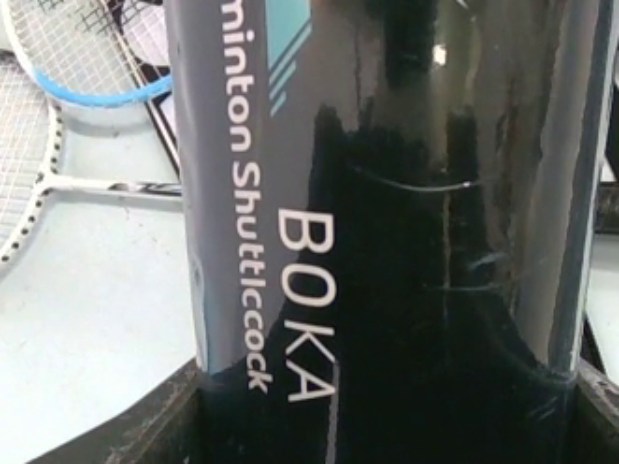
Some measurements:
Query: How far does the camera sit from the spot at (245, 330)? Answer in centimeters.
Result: 10.3 centimeters
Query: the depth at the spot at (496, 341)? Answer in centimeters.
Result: 9.5 centimeters
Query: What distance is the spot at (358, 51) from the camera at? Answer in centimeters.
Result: 8.3 centimeters
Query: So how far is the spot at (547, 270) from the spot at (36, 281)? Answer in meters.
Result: 0.429 meters
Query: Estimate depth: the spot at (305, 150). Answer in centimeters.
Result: 8.9 centimeters
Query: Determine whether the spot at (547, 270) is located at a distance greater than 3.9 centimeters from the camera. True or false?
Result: true
